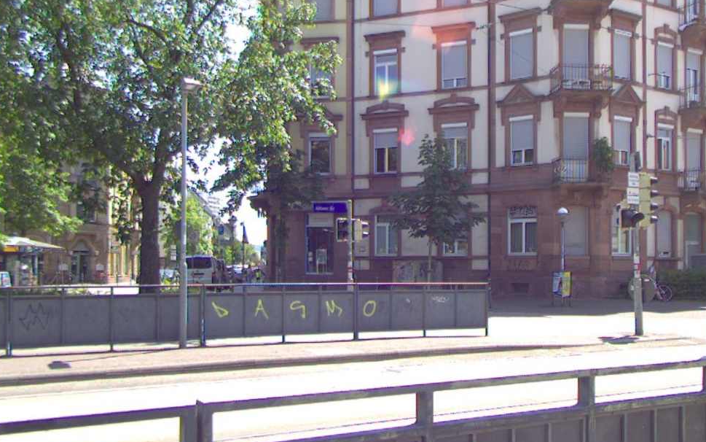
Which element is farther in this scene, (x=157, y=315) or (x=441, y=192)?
(x=441, y=192)

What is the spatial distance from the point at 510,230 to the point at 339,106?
9.94 meters

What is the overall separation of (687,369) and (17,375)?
876cm

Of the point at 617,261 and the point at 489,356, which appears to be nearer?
the point at 489,356

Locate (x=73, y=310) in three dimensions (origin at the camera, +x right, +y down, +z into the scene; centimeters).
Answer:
(-420, 130, 1083)

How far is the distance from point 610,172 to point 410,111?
929cm

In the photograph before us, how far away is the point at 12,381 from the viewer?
8.63m

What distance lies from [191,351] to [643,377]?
616 centimetres

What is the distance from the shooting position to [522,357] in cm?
1099

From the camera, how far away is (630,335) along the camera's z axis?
45.0 feet

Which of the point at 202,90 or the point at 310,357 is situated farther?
the point at 202,90

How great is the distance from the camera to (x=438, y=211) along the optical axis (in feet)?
108

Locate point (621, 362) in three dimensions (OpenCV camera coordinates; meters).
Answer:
(3.97, 2.00, 10.44)

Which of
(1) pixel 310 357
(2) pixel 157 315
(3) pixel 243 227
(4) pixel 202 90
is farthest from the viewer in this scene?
(3) pixel 243 227

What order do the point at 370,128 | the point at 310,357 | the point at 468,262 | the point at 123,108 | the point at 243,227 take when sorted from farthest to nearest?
1. the point at 370,128
2. the point at 468,262
3. the point at 243,227
4. the point at 123,108
5. the point at 310,357

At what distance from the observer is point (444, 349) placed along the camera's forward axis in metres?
11.7

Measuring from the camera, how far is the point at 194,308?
11.7 m

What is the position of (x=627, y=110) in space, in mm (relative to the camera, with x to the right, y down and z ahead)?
(11958, -4597, 31193)

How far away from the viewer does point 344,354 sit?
10.8 meters

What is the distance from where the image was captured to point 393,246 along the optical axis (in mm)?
33394

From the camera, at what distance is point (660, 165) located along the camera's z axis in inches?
1265

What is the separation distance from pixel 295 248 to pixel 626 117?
52.8ft

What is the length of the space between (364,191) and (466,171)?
4954 millimetres
